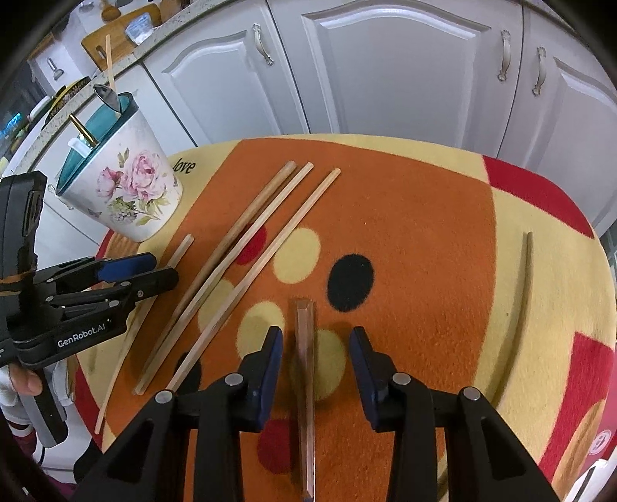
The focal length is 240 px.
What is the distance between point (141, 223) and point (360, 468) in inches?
10.59

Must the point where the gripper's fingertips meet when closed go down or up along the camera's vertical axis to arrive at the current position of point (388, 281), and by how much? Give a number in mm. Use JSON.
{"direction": "up", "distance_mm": 32}

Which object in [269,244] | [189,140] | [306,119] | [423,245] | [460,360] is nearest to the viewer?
[460,360]

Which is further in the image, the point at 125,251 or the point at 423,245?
the point at 125,251

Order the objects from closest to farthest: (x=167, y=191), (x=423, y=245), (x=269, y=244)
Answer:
(x=423, y=245), (x=269, y=244), (x=167, y=191)

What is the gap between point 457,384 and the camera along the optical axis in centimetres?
10.1

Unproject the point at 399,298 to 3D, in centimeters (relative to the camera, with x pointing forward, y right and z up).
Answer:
(13.0, 5.1, -1.4)

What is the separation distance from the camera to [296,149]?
0.208m

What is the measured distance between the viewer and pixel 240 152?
23.1 cm

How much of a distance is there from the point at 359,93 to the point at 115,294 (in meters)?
0.509

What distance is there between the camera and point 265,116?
0.510 m

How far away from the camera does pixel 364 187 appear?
16.9 centimetres

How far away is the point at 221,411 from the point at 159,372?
0.409 ft

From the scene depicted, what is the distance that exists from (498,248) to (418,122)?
40.0cm

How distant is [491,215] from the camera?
0.134 m

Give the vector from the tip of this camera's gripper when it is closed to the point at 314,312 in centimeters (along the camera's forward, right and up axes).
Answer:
(0.9, 0.1, 1.4)

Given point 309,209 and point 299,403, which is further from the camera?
point 309,209

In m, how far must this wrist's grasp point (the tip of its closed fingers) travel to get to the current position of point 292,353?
0.015

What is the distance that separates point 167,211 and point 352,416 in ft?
0.802

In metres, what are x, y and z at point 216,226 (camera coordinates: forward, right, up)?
(0.189, -0.080, 0.041)

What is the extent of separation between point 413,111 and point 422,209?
1.219ft

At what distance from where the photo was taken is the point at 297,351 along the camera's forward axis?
0.423 ft

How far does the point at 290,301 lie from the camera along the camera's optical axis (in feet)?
0.475

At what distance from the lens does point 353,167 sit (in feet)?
0.591

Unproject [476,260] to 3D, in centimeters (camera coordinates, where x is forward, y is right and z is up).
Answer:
(12.6, 10.6, 0.9)

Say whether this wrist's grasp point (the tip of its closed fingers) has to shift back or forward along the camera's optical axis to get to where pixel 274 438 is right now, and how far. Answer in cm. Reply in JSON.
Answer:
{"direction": "back", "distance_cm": 1.8}

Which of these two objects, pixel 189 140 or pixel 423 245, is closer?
pixel 423 245
